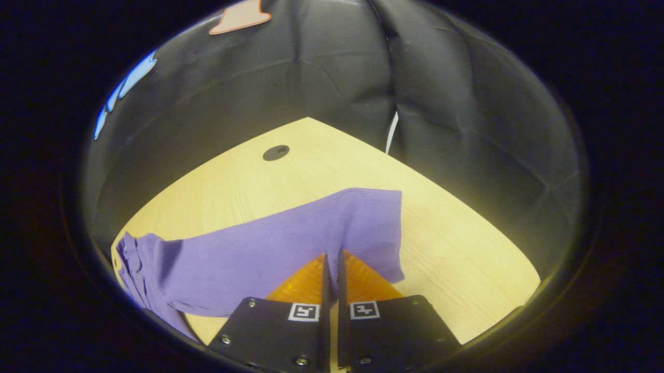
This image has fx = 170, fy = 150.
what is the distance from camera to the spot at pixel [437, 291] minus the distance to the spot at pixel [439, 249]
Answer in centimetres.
-3.9

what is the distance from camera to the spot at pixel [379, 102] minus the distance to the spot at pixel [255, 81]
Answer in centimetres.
19.2

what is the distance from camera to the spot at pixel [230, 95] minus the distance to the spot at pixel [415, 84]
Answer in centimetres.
-5.8

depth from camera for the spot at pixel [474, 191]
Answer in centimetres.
44.8

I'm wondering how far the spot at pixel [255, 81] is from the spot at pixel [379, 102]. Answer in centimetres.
45.1

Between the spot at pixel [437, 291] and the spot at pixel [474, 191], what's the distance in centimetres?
53.4

